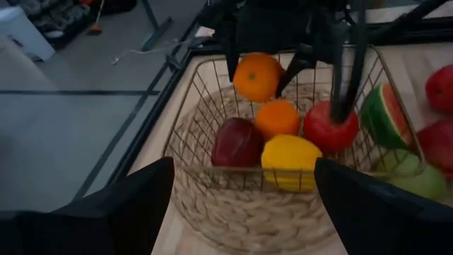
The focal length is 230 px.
After the gripper moves 9 cm in its pointing direction, are the fingertips short of the point level with the bright red apple at (328, 130)?
Answer:
yes
Where the dark red apple at (238, 142) is the reference, is the bright red apple at (328, 130) right or left of it in the photo?
Answer:
right
Say the yellow pepper at (290, 159) slides left. Does it end up farther from the gripper?
Answer:
no
